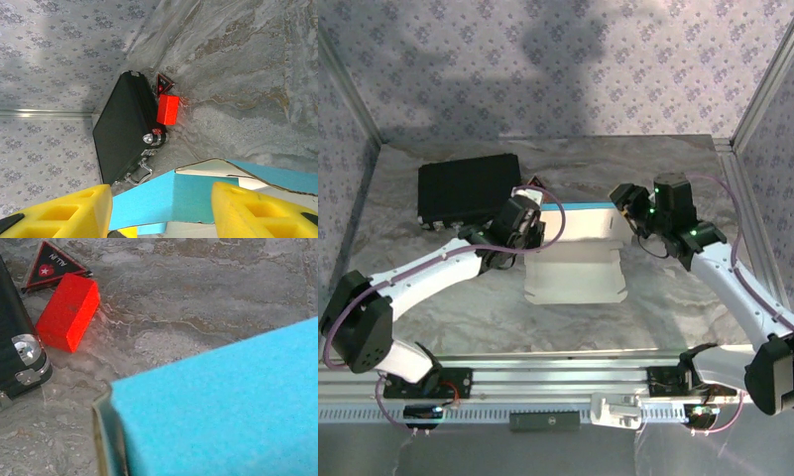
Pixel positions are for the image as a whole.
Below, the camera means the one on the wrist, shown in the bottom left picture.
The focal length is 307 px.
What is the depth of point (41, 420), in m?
0.25
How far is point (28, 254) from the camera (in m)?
0.31
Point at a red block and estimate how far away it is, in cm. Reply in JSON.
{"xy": [69, 312], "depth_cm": 25.2}
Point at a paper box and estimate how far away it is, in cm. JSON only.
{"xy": [263, 452], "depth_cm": 6.0}
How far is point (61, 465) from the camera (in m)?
0.24
